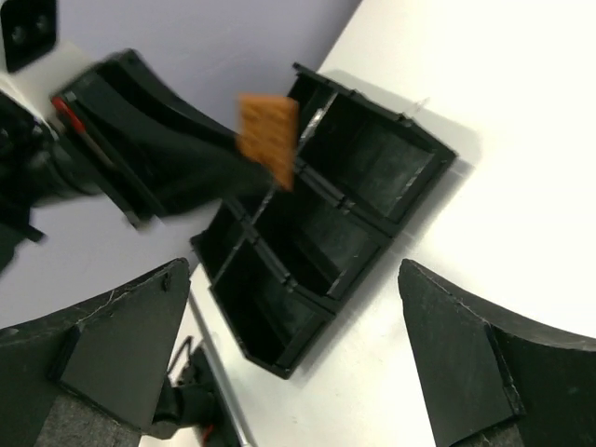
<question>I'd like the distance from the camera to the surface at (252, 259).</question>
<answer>57 centimetres from the camera.</answer>
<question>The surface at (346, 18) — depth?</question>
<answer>Somewhere near 69 centimetres.</answer>
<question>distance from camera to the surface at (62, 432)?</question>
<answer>It's roughly 8 centimetres from the lens.</answer>
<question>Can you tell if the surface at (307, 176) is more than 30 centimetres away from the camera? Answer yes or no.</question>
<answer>Yes</answer>
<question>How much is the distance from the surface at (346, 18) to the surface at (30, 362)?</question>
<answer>My estimate is 76 centimetres.</answer>
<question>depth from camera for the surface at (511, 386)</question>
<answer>7 centimetres.</answer>
